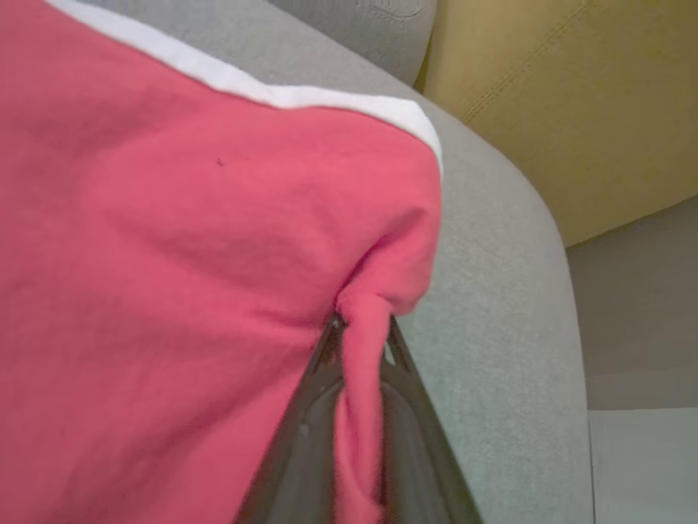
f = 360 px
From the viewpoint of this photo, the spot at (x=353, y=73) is 240 millimeters away.
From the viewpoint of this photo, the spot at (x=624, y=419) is 606 millimeters away.
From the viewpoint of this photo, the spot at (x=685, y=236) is 408 millimeters away.
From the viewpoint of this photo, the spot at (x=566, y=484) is 187 millimeters away.
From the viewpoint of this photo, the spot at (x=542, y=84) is 329 millimeters away.
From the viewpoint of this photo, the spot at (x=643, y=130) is 329 millimeters away.
